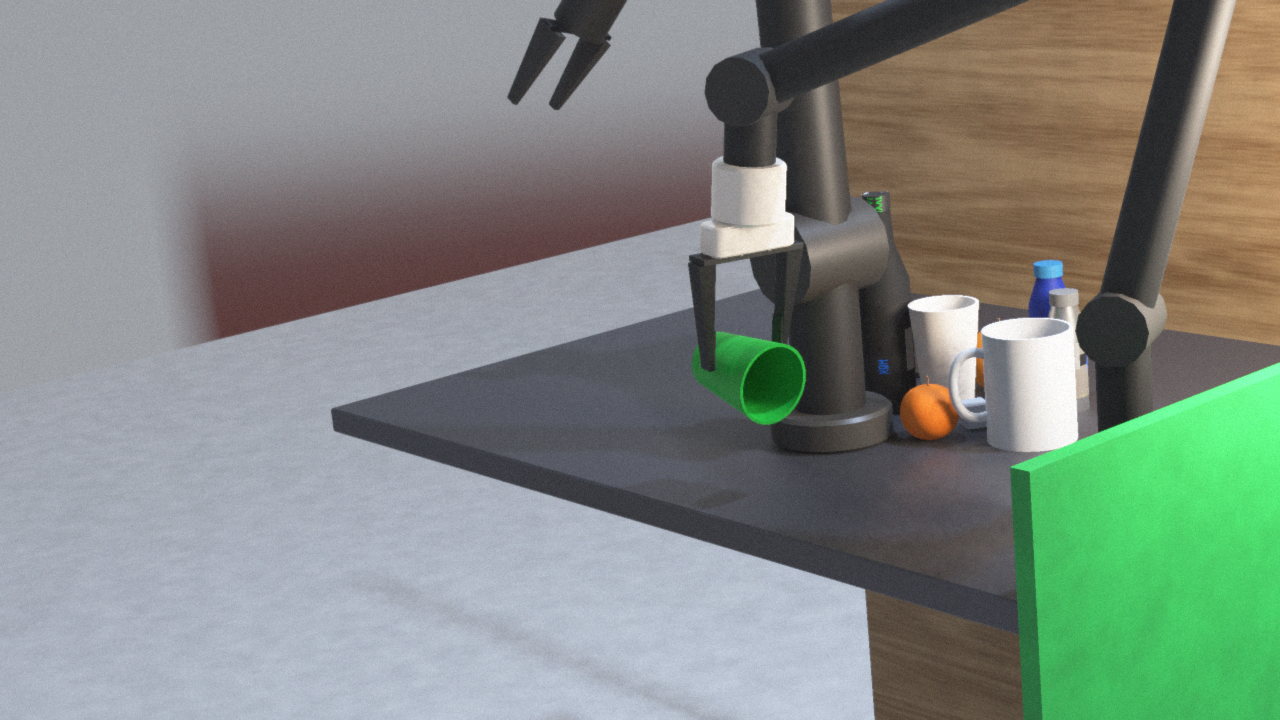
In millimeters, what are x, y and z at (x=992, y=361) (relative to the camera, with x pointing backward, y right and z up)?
(-2077, 348, -1)

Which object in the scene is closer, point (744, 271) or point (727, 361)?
point (727, 361)

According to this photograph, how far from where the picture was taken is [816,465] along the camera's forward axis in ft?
6.889

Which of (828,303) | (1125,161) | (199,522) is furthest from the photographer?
(199,522)

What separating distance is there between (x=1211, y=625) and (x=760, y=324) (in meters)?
0.991

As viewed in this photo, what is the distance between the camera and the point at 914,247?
2908mm

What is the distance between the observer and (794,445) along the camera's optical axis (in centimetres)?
214.2

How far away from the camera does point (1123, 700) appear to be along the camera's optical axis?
175.4 centimetres

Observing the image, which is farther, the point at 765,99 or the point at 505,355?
the point at 505,355

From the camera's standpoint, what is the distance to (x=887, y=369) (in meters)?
2.258

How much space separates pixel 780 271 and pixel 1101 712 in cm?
52.3

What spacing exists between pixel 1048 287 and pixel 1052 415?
7.95 inches

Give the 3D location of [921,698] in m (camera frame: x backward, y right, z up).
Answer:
(-3.109, 0.416, -0.500)

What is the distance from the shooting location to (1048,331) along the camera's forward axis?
6.970 ft

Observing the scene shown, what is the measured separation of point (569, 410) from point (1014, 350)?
1.844 feet

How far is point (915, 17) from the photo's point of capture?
5.952ft

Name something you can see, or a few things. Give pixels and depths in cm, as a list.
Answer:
- cup (754, 376): 203.8 cm
- bottle (887, 320): 224.4 cm

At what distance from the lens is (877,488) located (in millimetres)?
2010
